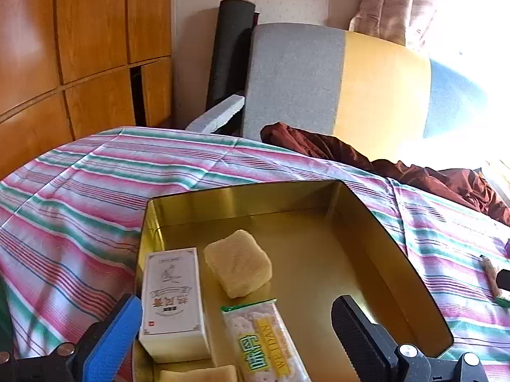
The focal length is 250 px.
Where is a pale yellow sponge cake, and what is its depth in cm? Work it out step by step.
Pixel: (238, 268)
Endpoints: (217, 277), (261, 248)
Apparent size = √((261 - 217)² + (277 - 248)²) = 53 px
Physical size ≈ 5.6 cm
Distance = focal length · physical size / apparent size = 250 · 5.6 / 53 = 26.4 cm
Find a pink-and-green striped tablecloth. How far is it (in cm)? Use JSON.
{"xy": [73, 204], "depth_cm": 38.2}
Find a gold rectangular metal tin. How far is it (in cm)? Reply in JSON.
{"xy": [361, 233], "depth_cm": 31.3}
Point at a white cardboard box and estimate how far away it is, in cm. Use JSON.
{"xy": [173, 303], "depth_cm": 19.6}
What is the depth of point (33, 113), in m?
0.532
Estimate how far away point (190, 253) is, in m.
0.241
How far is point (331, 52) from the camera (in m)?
0.768
